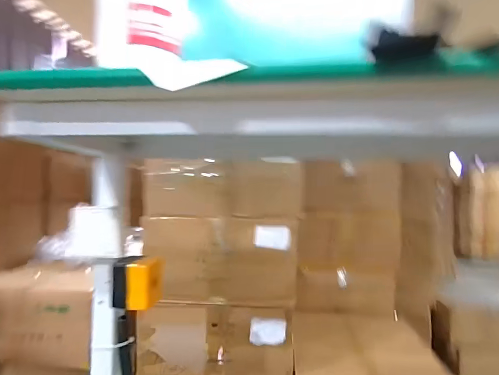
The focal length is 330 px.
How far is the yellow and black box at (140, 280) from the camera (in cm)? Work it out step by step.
Edges: (137, 256), (137, 311)
Real size ≈ 9.7 cm
Apparent size = 311 − 256 = 55 px
Distance = focal length × real size / apparent size = 330 × 9.7 / 55 = 58.2 cm
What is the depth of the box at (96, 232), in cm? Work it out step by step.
Edges: (67, 231), (121, 231)
Real size ≈ 9.1 cm
Apparent size = 121 − 67 = 54 px
Distance = focal length × real size / apparent size = 330 × 9.1 / 54 = 55.6 cm
